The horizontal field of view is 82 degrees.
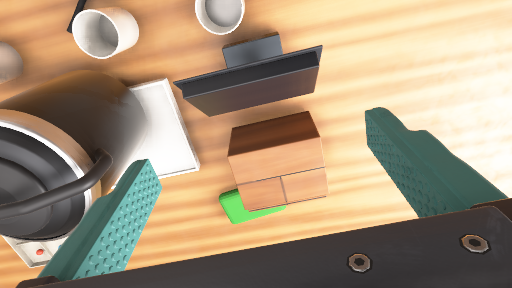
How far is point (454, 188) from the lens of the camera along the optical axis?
0.083 m

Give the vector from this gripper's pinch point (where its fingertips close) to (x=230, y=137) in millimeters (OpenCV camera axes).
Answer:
(-49, -16, 412)

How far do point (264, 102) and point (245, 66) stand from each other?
0.091 metres

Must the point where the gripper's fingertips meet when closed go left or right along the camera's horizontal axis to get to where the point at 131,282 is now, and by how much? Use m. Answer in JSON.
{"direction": "left", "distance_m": 0.028}

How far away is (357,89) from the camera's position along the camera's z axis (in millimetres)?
568

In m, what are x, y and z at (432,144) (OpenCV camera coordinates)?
(0.062, 0.000, 0.104)

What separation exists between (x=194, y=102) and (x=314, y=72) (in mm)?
138

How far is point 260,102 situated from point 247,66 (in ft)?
0.280

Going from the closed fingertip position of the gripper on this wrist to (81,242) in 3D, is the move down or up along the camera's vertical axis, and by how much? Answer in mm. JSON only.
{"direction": "down", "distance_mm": 30}

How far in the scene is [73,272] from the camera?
0.092m

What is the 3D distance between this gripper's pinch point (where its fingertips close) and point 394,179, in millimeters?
66

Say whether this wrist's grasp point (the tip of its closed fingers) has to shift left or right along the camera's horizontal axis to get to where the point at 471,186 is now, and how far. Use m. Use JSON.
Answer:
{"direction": "right", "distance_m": 0.060}

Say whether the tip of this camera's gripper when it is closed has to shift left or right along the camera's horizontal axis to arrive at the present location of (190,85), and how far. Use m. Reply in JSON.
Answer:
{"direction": "left", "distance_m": 0.072}

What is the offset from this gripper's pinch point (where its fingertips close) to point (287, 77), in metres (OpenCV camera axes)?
(0.034, -0.075, 0.165)

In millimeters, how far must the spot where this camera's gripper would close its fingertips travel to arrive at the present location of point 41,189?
316

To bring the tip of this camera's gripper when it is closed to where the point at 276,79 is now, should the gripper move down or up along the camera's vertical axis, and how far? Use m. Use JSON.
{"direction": "up", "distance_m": 0.073}

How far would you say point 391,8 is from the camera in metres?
0.502

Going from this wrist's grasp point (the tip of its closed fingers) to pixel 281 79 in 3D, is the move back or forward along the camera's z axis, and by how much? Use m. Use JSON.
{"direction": "forward", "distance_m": 0.167}

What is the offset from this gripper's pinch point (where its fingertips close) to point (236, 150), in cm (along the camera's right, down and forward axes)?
(-3.4, 0.7, 35.7)

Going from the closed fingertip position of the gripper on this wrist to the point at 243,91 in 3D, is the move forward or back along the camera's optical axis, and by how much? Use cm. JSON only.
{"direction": "forward", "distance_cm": 18.1}
